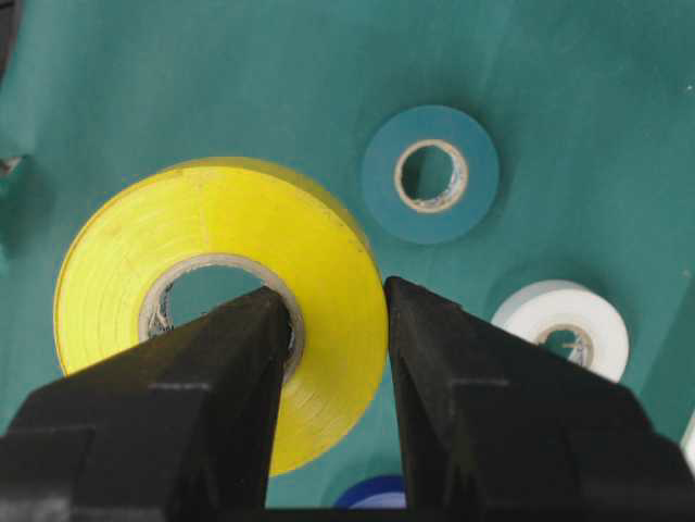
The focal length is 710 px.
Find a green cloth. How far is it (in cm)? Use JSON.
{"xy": [124, 89], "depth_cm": 34.1}
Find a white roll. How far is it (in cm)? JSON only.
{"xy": [546, 307], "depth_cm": 37.7}
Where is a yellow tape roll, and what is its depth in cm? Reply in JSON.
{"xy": [211, 209], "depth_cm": 13.2}
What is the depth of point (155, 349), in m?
0.103
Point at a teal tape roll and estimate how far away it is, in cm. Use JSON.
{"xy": [436, 220], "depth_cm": 35.9}
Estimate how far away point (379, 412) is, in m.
0.408
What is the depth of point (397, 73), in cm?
35.1
